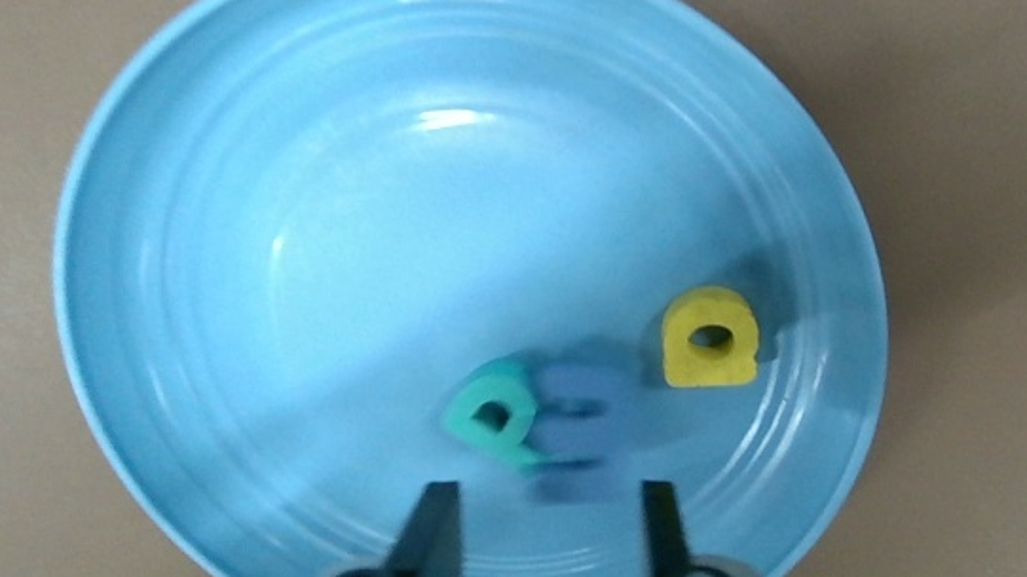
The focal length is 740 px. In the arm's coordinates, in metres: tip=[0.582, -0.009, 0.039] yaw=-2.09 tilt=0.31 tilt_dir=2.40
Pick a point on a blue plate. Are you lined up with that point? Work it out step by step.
Blue plate: pixel (405, 160)
Spot straight below the gripper: (564, 423)
Error right in the picture ≈ -0.036 m
Error up in the picture ≈ 0.071 m
Picture right, in the arm's axes = (cos(yaw), sin(yaw)) = (cos(-2.09), sin(-2.09)) = (-0.496, -0.868)
Picture up, in the arm's axes = (-sin(yaw), cos(yaw)) = (0.868, -0.496)
Move = error right × picture right + error up × picture up = -0.036 × (-0.496, -0.868) + 0.071 × (0.868, -0.496) = (0.079, -0.004) m
Target = tip + move = (0.582, -0.009) + (0.079, -0.004) = (0.661, -0.013) m
Distance to move = √(0.079² + (-0.004)²) = 0.079 m
Lined up (within 0.02 m)? 0.079 ≥ 0.02, so no
